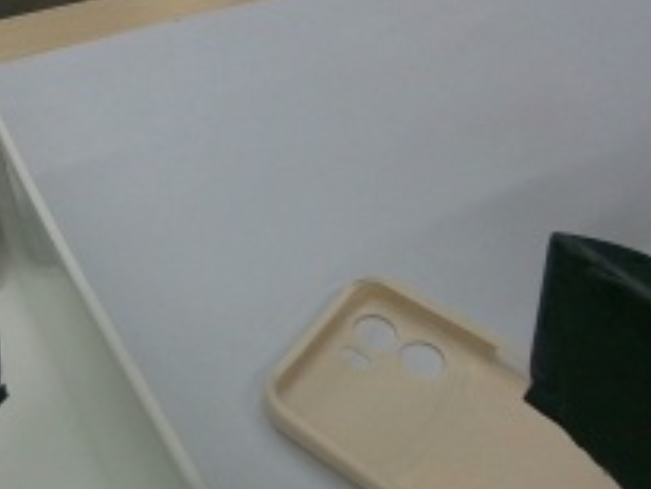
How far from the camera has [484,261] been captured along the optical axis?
33.1cm

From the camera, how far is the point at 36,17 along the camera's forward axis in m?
0.488

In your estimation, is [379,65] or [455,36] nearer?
[379,65]

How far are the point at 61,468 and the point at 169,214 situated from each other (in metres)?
0.134

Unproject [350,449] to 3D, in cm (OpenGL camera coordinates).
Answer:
(0.8, -7.2, -25.1)

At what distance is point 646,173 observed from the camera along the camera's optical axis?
399 mm

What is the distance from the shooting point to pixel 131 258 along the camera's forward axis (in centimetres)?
29.8

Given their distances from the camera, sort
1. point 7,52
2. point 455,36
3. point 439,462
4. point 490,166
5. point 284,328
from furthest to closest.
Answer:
point 455,36
point 7,52
point 490,166
point 284,328
point 439,462

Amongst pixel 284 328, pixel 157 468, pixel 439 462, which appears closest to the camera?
pixel 157 468

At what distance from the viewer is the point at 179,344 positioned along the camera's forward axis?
0.270m

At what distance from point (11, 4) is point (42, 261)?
189.1 centimetres

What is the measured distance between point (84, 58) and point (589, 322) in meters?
0.387

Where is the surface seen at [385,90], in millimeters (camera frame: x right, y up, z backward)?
(35, 94, -427)

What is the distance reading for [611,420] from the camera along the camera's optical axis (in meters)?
0.092

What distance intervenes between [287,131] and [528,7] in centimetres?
25.1

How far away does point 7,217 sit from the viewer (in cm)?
25.7

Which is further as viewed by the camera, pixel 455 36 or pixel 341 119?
pixel 455 36

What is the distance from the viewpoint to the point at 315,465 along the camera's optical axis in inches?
9.63

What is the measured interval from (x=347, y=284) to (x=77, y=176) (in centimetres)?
14.5

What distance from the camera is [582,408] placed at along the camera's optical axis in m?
0.097

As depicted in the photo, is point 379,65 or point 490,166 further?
point 379,65

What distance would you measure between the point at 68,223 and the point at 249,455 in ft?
0.461

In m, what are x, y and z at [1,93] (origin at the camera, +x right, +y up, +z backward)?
(-0.187, 0.088, -0.373)
